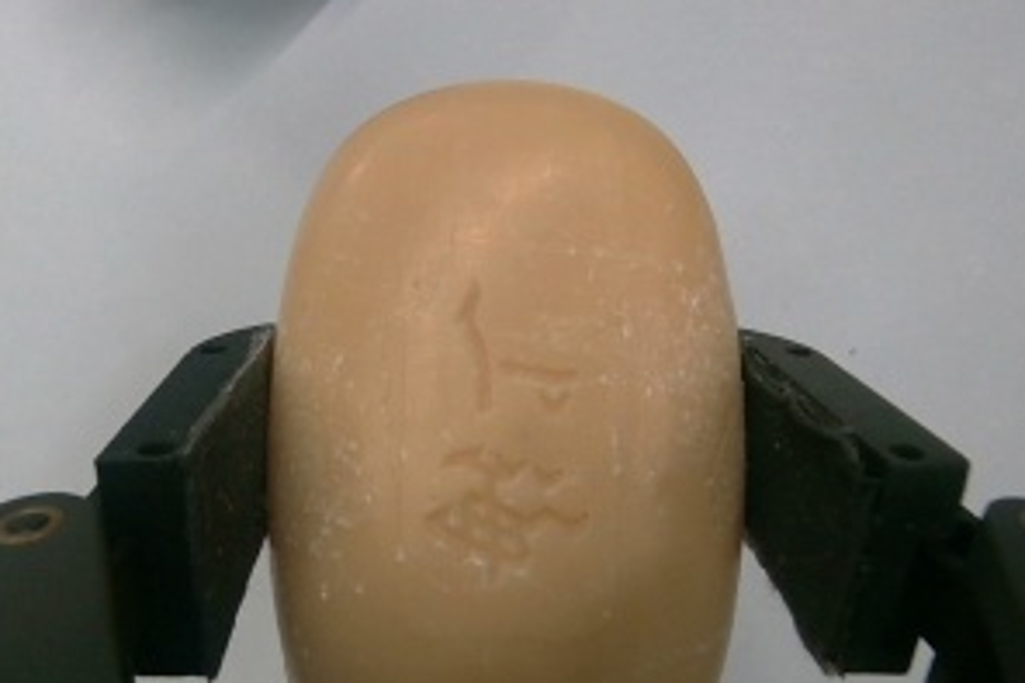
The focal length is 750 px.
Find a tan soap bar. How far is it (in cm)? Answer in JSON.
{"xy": [507, 435], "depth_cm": 8.3}
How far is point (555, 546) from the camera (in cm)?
8.2
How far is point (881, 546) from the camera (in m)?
0.074
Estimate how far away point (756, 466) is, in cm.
9.5
